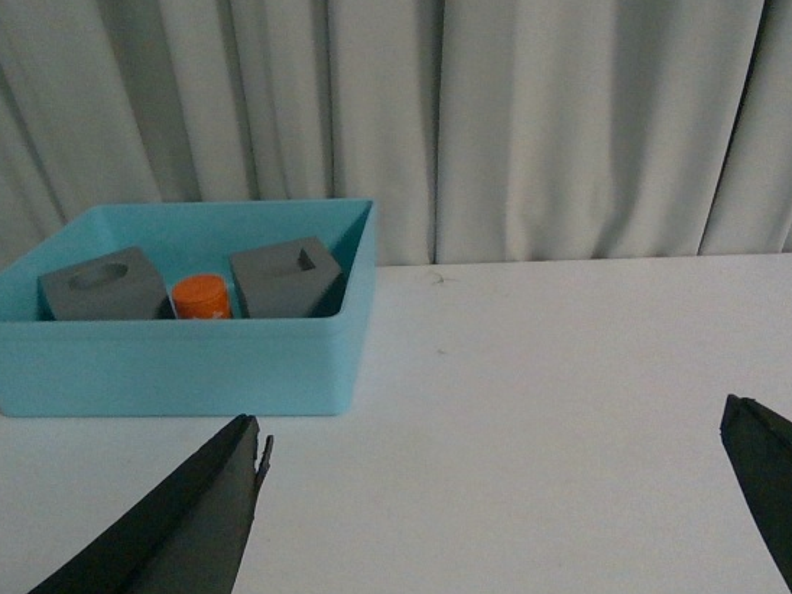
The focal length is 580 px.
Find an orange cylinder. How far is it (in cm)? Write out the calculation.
Location: (200, 297)
Edges: (172, 296), (227, 296)
Size in the image = 227 - 172 = 55 px
Real size ≈ 4.6 cm
Depth = focal length × real size / size in the image = 580 × 4.6 / 55 = 48.5 cm
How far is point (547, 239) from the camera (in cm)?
70.6
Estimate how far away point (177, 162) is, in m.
0.644
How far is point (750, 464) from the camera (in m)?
0.094
